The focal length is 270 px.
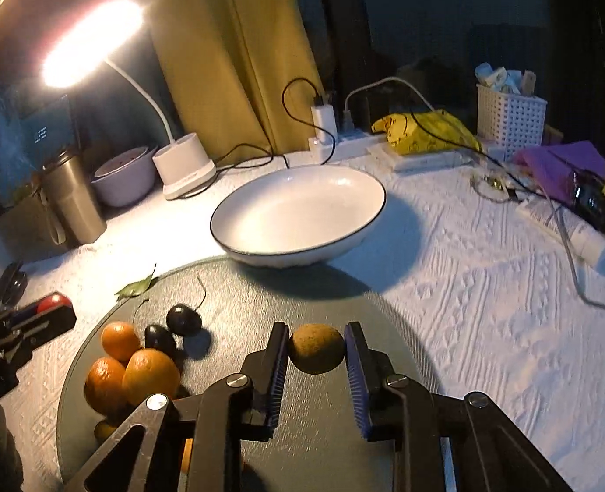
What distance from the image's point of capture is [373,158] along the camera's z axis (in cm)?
38.4

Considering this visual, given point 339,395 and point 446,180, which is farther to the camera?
point 446,180

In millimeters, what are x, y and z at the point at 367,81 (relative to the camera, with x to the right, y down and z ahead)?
(115, -307, 425)

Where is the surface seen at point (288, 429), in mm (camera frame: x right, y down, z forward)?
(-9, 105, 129)

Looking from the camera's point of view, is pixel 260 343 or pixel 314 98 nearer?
pixel 260 343

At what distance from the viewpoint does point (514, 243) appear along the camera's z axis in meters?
0.20

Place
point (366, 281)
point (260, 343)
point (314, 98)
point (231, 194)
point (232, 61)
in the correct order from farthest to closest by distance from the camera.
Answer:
point (314, 98), point (232, 61), point (231, 194), point (366, 281), point (260, 343)

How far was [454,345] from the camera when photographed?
14.9 cm

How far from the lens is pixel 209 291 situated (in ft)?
0.75

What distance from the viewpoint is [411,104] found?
0.37 m

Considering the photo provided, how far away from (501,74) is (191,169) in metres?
0.54

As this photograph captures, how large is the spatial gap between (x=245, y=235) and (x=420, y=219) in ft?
0.59

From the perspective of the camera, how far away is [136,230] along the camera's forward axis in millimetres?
357

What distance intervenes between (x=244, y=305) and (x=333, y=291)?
0.07 metres

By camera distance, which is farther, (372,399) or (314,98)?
(314,98)

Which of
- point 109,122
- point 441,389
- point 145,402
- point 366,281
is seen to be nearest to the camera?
point 145,402

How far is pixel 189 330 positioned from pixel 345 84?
465 millimetres

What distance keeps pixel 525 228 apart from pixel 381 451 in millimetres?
255

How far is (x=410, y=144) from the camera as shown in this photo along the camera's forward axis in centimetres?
32.3

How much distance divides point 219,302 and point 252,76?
1.207ft

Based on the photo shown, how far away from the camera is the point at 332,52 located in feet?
1.31

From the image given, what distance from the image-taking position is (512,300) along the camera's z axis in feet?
0.52

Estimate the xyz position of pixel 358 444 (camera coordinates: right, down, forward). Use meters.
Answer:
(0.029, 0.107, 0.115)
